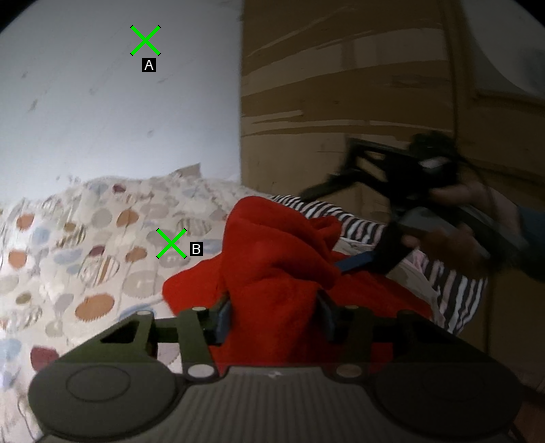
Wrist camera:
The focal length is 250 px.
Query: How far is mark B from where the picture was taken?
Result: Around 461 mm
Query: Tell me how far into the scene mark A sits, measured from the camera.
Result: Around 1018 mm
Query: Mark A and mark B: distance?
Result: Around 1450 mm
